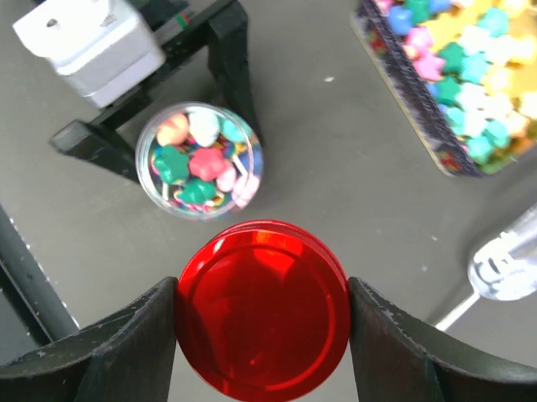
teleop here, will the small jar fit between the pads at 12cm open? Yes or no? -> yes
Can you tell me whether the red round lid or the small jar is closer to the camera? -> the red round lid
